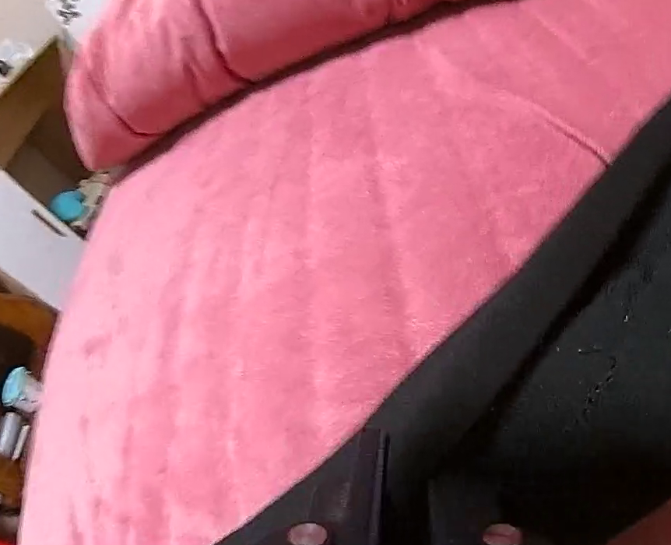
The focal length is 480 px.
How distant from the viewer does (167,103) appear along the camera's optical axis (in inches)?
18.01

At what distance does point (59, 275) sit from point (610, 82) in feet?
5.040

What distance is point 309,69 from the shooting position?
0.436 meters

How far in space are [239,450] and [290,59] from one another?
1.175ft

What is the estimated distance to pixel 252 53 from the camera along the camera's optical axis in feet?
1.362

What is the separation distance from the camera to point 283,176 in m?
0.337

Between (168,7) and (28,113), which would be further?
(28,113)

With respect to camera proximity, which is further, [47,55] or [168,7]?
[47,55]

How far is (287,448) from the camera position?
206 millimetres

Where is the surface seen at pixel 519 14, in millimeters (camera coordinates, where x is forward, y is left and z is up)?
(325, -140, 213)

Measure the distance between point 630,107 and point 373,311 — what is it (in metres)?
0.178

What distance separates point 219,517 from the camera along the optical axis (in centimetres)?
20.4

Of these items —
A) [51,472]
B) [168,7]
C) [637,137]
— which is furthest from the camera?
[168,7]

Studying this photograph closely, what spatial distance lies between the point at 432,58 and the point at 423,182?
0.143m

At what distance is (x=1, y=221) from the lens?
3.852 feet

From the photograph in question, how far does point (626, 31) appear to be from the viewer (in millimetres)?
253

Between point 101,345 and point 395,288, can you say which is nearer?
point 395,288

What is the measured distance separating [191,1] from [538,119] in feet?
1.079

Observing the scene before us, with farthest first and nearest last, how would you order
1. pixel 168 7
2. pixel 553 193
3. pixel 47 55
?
pixel 47 55 > pixel 168 7 > pixel 553 193

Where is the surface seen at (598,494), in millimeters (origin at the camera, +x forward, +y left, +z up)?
(117, -78, -67)

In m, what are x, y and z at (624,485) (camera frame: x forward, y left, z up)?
(0.115, -0.086, -0.064)

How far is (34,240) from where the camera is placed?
1.286 metres

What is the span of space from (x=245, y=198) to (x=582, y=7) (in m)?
0.299
